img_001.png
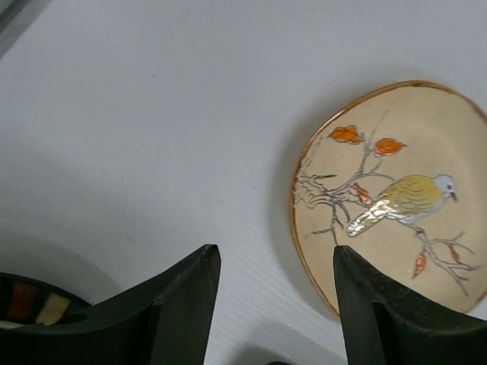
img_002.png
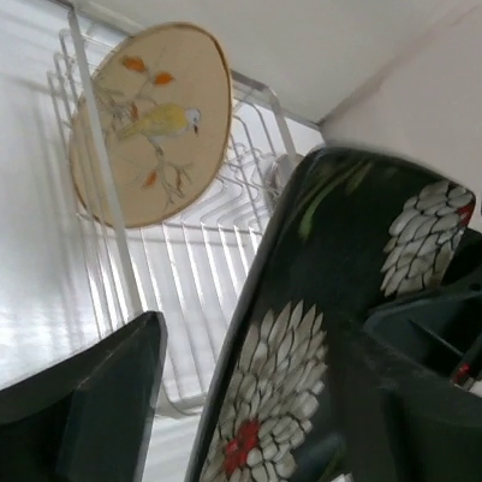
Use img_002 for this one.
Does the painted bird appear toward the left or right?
Left
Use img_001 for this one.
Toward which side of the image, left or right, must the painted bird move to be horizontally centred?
Left
